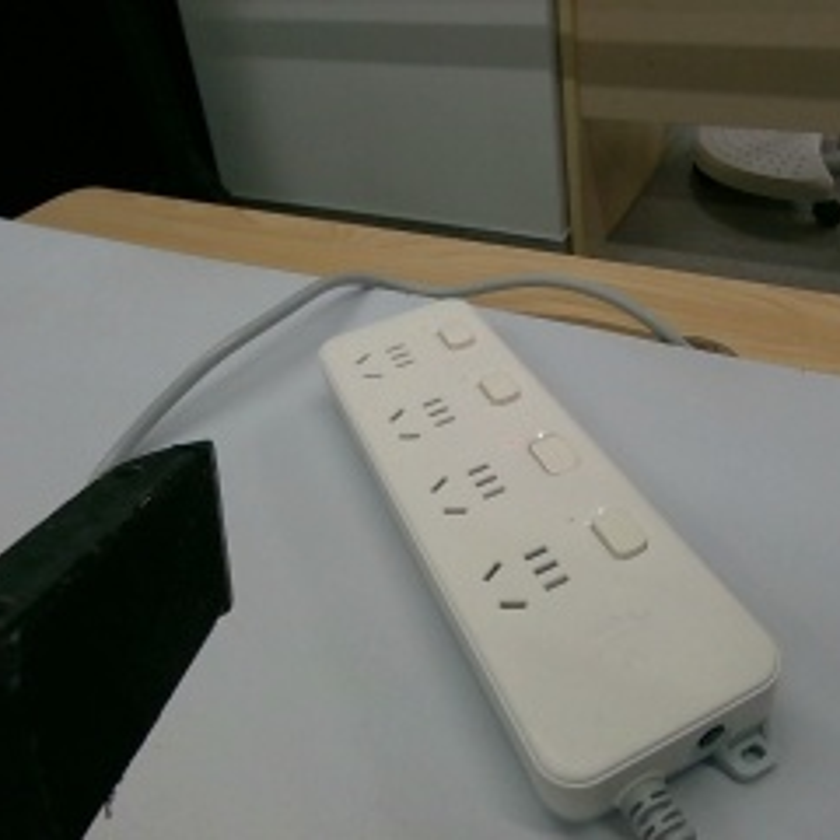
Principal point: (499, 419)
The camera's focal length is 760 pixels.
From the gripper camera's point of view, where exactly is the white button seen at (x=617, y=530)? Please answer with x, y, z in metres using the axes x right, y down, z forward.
(0.036, 0.033, 0.228)
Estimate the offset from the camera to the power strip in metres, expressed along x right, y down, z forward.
(0.032, 0.061, 0.200)
